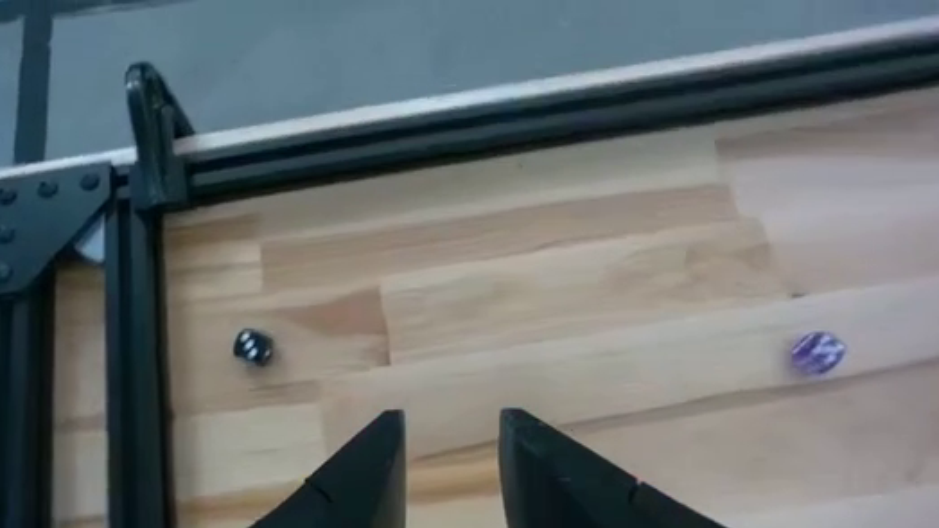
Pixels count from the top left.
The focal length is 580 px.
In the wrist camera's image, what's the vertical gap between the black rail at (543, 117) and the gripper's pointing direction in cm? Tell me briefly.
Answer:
About 5.5 cm up.
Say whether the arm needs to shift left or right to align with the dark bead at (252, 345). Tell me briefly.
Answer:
Left, that's it.
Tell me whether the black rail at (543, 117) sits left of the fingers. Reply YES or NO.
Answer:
NO.
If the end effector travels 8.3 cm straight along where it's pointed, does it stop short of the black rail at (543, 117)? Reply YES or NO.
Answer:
YES.
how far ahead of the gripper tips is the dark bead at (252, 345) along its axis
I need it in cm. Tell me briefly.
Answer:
Looks like 14.1 cm.
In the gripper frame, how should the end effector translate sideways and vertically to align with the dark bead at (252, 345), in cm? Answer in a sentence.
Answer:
Move 7.7 cm left and 3.9 cm down.
